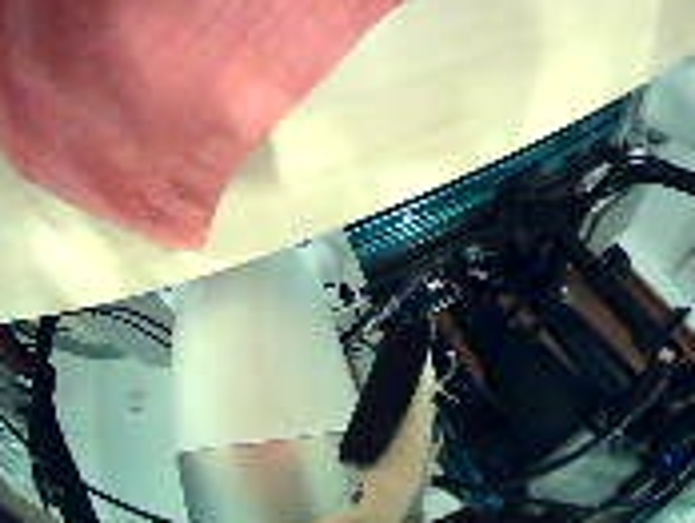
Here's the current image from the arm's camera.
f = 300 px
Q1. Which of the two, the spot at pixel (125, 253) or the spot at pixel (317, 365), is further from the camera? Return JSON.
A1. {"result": "spot at pixel (317, 365)"}

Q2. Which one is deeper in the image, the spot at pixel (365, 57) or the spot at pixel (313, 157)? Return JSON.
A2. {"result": "spot at pixel (313, 157)"}

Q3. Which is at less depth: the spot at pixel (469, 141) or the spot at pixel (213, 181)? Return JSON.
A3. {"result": "spot at pixel (213, 181)"}

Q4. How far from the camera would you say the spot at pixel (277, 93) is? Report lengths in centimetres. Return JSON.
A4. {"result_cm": 8.0}

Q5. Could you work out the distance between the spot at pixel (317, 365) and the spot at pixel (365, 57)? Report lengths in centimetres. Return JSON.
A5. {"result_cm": 13.9}

